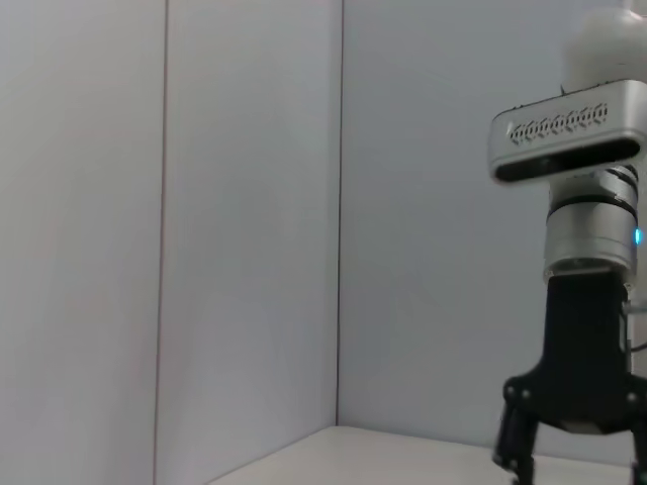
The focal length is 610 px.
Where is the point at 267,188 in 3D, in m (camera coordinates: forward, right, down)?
(0.761, -0.061, -0.070)

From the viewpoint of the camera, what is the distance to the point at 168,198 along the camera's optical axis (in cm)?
59.8

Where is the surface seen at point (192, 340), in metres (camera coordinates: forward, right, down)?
(0.633, -0.127, 0.098)

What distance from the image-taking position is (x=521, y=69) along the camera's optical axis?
820 mm

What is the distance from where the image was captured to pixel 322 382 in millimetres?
901

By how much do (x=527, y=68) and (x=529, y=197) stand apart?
170 millimetres

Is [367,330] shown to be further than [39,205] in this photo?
Yes

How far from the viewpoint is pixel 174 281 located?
1.995ft

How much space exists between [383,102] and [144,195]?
1.531 ft

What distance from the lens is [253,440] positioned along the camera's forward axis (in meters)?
0.736

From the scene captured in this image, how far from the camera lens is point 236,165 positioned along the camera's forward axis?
2.295 feet

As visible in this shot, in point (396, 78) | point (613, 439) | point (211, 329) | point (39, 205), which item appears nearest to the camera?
point (39, 205)

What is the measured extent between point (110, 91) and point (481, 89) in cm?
51.6

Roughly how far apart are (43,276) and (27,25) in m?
0.187

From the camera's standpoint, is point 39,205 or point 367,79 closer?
point 39,205

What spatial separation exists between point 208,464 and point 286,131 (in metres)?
0.415

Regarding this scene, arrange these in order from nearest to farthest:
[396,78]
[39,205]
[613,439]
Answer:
[39,205] → [613,439] → [396,78]

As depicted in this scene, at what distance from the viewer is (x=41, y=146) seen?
1.549 feet

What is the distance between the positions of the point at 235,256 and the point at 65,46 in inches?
11.34

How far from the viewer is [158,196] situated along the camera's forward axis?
0.586m

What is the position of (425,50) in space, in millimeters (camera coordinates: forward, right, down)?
(888, 155, -280)

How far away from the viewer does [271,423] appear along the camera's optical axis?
0.773 meters
